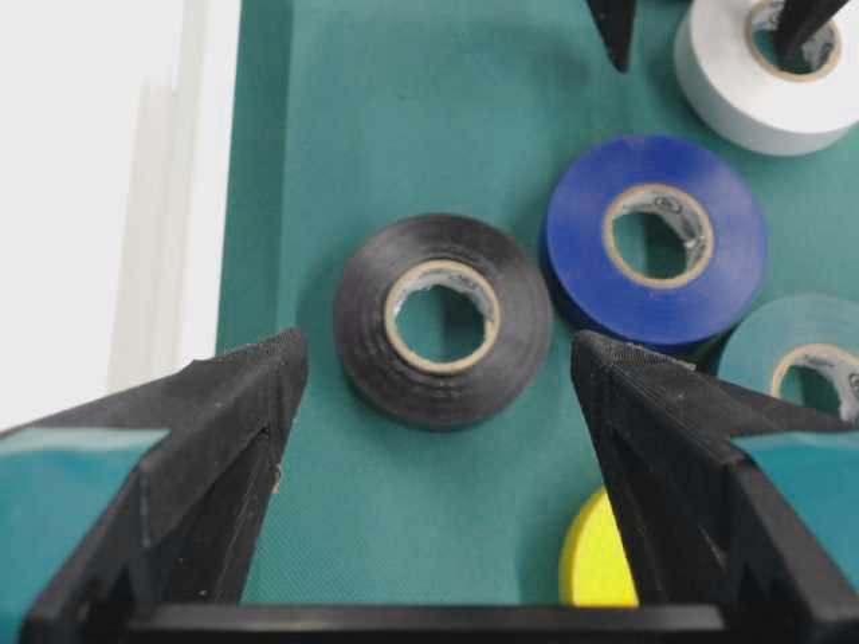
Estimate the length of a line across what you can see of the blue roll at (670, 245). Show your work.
Real span ≈ 7.5 cm
Opposite edges: (549, 210), (764, 273)
Span in pixels = √((764 - 549)² + (273 - 210)²) = 224 px
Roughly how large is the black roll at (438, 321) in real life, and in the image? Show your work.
Real span ≈ 6.9 cm
Opposite edges: (334, 321), (550, 321)
Span in pixels = 550 - 334 = 216 px
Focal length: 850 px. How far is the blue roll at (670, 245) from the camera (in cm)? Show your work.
Depth = focal length · real span / span in pixels = 850 · 7.5 / 224 = 28.5 cm
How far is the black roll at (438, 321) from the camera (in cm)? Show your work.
Depth = focal length · real span / span in pixels = 850 · 6.9 / 216 = 27.2 cm
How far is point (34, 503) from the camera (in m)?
0.091
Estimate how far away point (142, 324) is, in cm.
27.9
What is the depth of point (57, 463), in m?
0.095
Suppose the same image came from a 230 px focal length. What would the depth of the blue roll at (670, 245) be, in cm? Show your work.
Depth = focal length · real span / span in pixels = 230 · 7.5 / 224 = 7.7 cm
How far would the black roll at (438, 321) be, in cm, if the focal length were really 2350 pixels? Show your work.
Depth = focal length · real span / span in pixels = 2350 · 6.9 / 216 = 75.1 cm
